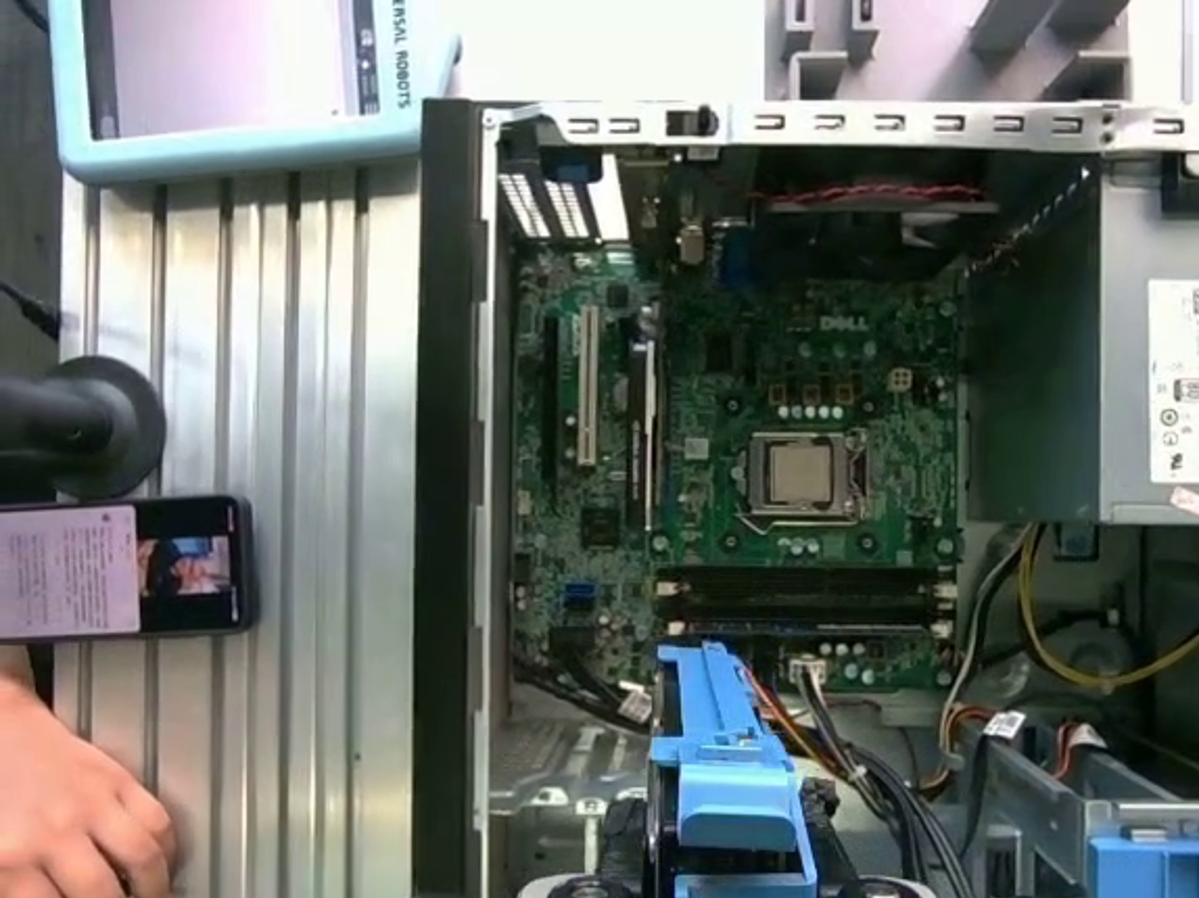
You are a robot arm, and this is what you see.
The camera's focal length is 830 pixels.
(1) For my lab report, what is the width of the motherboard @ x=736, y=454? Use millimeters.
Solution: Somewhere near 244 mm.
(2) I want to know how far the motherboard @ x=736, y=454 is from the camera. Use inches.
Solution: Its depth is about 17.9 in.
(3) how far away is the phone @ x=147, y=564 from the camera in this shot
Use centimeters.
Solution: The camera is 46.4 cm from the phone @ x=147, y=564.
